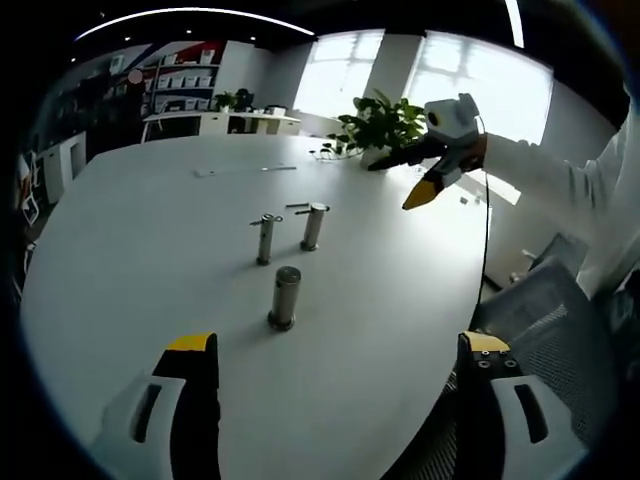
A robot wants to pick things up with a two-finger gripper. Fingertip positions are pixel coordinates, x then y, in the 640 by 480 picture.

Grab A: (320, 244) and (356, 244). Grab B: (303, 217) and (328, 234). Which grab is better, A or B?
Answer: B

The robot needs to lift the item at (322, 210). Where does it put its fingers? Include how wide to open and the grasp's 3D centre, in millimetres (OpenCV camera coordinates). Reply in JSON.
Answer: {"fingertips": [[305, 217], [325, 236]], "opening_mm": 49, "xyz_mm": [-25, -25, 284]}

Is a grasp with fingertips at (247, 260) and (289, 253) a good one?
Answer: No

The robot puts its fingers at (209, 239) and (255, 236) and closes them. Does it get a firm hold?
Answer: No

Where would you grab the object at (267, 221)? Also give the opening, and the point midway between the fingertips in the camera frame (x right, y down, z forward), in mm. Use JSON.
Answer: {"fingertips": [[235, 234], [290, 245]], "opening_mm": 66, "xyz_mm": [-81, -5, 232]}

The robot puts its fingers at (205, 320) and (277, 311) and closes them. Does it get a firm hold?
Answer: No

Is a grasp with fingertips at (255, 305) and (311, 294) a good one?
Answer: Yes

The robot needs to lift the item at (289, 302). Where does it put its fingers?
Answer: [[250, 289], [320, 305]]

